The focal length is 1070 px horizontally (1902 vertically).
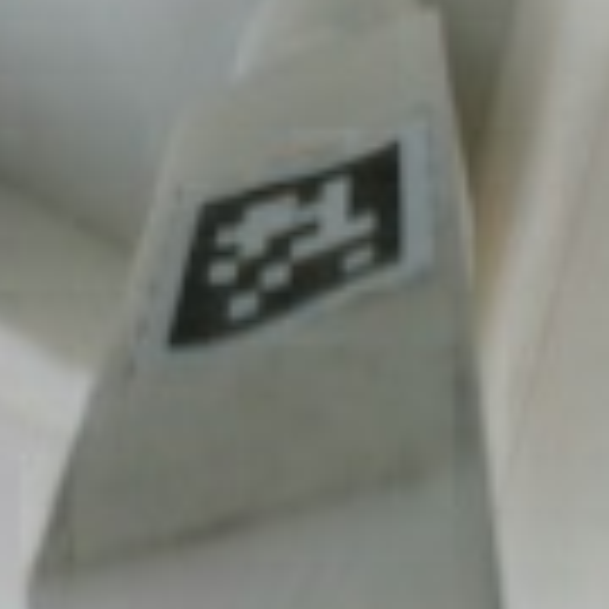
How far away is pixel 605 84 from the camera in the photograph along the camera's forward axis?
4.90 inches

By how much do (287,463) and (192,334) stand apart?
0.059 feet

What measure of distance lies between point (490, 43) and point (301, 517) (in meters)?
0.092

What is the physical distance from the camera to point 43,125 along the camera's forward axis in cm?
15.7

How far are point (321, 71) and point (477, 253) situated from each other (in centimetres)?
3.0

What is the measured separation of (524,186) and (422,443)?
62 millimetres

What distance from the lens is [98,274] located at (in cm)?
15.4

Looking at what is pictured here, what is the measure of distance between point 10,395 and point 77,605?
2.90 inches

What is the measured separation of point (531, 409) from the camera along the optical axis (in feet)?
0.439

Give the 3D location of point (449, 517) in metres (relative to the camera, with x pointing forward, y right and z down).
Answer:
(0.067, 0.009, 0.007)

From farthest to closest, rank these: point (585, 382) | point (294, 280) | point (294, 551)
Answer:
point (585, 382)
point (294, 280)
point (294, 551)

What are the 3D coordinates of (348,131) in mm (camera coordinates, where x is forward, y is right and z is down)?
(109, 4, -10)

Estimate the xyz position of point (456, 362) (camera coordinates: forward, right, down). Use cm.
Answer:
(7.6, 1.1, 0.2)

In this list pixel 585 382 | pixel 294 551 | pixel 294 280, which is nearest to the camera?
pixel 294 551

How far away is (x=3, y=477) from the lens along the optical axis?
0.460ft

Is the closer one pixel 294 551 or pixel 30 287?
pixel 294 551

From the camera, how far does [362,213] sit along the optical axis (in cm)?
9.5

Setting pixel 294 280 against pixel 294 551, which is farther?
pixel 294 280

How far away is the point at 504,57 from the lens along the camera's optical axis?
151mm

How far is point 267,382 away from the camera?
80 millimetres

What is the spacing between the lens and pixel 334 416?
7.4 centimetres

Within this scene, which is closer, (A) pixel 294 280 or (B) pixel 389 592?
(B) pixel 389 592
